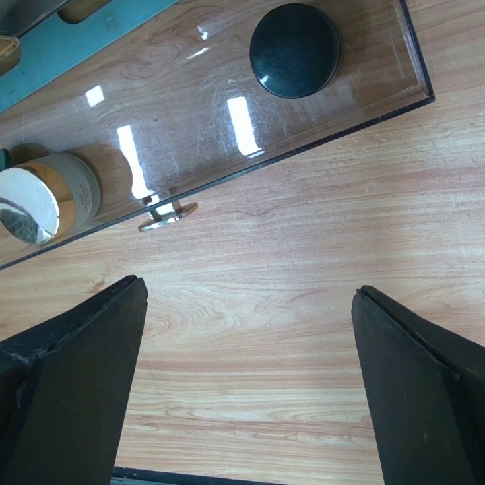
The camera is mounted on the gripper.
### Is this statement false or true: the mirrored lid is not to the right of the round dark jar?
True

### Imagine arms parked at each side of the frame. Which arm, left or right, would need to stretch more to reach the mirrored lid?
Right

